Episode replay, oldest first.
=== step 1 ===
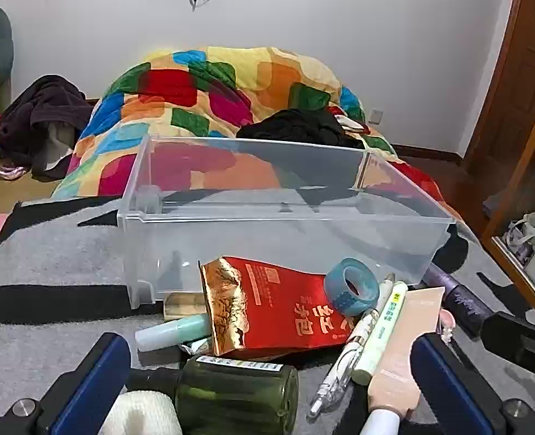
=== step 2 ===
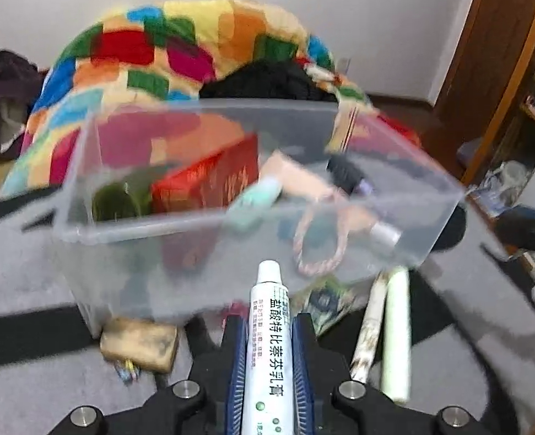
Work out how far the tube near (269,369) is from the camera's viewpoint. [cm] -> 9.0 cm
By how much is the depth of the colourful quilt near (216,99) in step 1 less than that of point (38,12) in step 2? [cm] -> 25.7 cm
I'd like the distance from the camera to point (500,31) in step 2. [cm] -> 155.7 cm
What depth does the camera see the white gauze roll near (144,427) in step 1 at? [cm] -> 11.8 cm
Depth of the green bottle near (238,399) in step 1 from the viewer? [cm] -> 13.1 cm
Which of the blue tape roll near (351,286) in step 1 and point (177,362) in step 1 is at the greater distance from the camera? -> The blue tape roll near (351,286) in step 1
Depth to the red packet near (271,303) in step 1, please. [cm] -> 18.8 cm
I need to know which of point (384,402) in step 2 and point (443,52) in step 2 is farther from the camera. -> Point (443,52) in step 2
